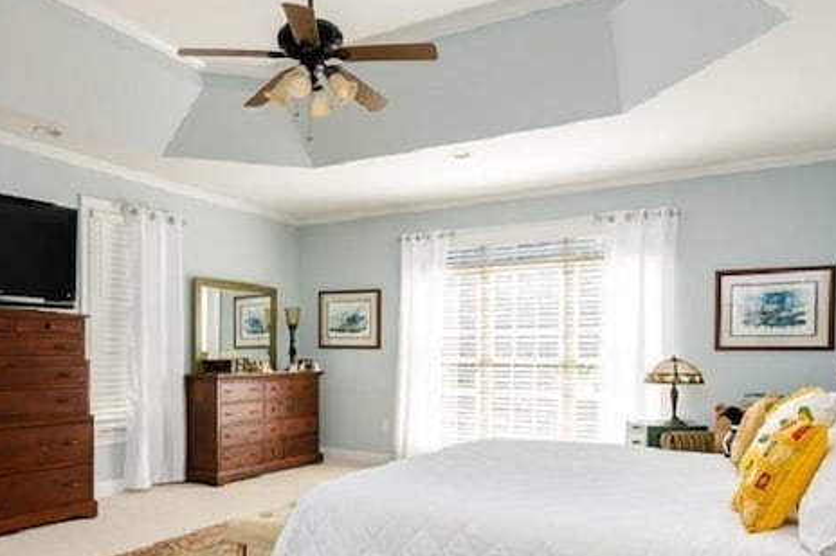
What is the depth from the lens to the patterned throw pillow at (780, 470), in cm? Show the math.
Opposite edges: (809, 411), (747, 531)
Real span across the line of sight ~ 37.6 cm
Span in pixels = sqrt((809 - 747)**2 + (531 - 411)**2) = 135 px
Focal length ~ 690 px
Depth = focal length * real span / span in pixels = 690 * 37.6 / 135 = 192.2 cm
